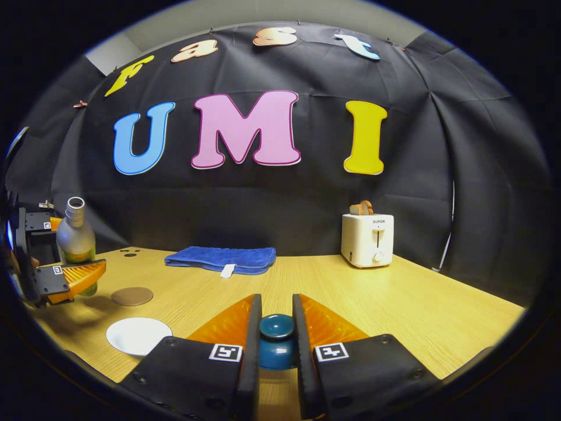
Work out how far point (x=187, y=173) is from the camera's viewpoint. [centimetres] A rough figure will do.
Answer:
62 cm
What's the z-distance of point (x=357, y=178) from the camera (centimetres)? A rough figure will do.
Answer:
64 cm
Along the viewing direction, how far away is point (x=141, y=272) (centimetres)? A rough figure will do.
Answer:
43 cm
Compute the norm of the vector from point (x=141, y=272) to point (x=419, y=310). [centimetres] A rough figure will do.
Answer:
72 cm
